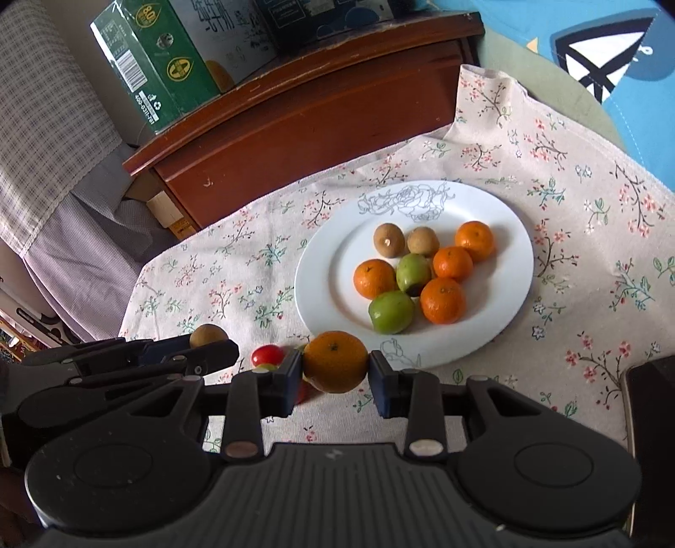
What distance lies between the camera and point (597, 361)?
14.7cm

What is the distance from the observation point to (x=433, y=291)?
0.203 meters

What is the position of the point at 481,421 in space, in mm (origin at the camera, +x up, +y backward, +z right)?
(-34, -65, 36)

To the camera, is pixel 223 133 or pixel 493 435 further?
pixel 223 133

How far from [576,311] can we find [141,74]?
0.488 metres

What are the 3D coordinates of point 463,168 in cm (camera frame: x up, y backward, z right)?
(12.9, -31.6, 14.7)

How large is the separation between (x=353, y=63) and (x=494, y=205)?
211 mm

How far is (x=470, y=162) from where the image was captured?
316 millimetres

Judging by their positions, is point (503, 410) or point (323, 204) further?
point (323, 204)

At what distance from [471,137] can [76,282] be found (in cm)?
76.6

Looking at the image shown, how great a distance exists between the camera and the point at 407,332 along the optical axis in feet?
0.703

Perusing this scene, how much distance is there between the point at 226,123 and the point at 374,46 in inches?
7.71

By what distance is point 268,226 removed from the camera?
37.9cm

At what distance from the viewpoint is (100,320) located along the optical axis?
567mm

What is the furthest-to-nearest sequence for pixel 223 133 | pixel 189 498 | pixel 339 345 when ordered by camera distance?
1. pixel 223 133
2. pixel 339 345
3. pixel 189 498

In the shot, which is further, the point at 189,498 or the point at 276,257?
the point at 276,257

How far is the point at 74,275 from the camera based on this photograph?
1.640 feet

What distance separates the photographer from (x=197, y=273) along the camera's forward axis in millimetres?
388

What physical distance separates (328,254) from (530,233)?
188 mm

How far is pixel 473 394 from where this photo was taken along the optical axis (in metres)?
0.076

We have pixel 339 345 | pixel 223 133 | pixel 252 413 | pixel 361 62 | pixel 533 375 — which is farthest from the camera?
pixel 223 133

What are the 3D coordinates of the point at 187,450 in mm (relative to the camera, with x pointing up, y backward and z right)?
(-34, -52, -29)

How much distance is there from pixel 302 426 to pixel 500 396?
16.4cm
